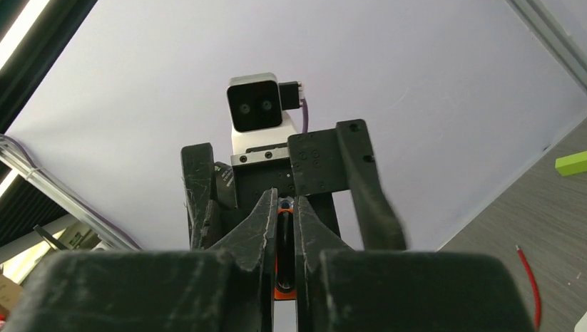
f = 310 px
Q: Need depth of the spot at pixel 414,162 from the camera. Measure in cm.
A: 74cm
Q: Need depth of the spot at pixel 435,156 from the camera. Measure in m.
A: 0.73m
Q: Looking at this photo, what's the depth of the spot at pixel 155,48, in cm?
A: 68cm
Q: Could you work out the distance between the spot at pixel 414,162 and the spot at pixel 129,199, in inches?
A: 28in
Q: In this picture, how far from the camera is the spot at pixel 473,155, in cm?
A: 73cm
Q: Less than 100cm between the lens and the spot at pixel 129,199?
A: yes
